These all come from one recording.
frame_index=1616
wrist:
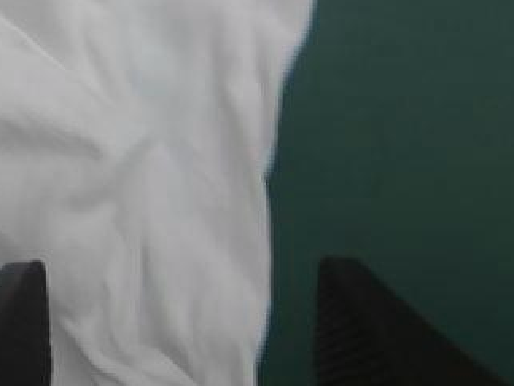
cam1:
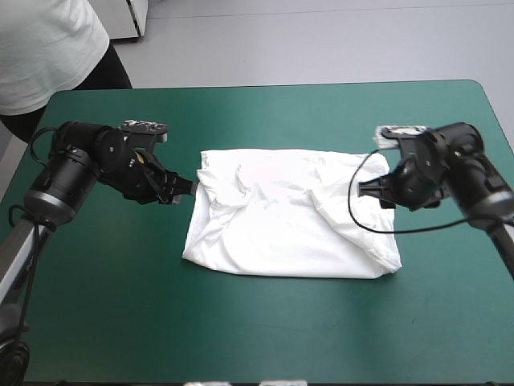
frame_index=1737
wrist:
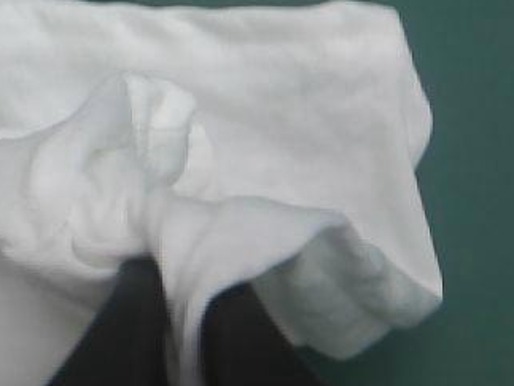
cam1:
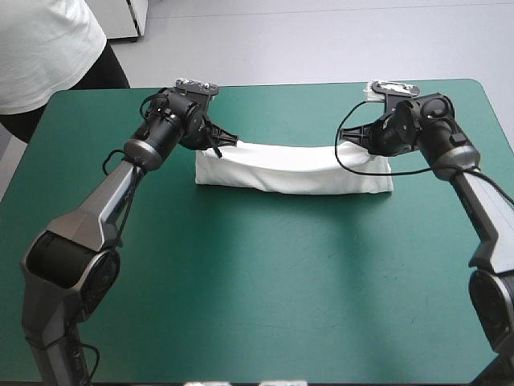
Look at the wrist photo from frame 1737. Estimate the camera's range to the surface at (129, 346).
The scene depth at the surface at (129, 346) is 3.6 inches.
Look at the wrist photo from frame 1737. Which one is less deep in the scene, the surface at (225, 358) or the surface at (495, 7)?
Depth-wise, of the surface at (225, 358) and the surface at (495, 7), the nearer is the surface at (225, 358).
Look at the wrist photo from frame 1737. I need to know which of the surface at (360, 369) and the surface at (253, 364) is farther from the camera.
Of the surface at (360, 369) and the surface at (253, 364), the one sitting further away is the surface at (360, 369).
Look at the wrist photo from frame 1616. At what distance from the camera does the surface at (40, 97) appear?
From where the picture was taken, the surface at (40, 97) is about 9.9 inches away.
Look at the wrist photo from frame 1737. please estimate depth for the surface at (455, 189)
As far as I can tell, the surface at (455, 189) is 10.6 inches from the camera.
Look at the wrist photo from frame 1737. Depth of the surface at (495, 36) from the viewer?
The surface at (495, 36) sits 10.6 inches from the camera.
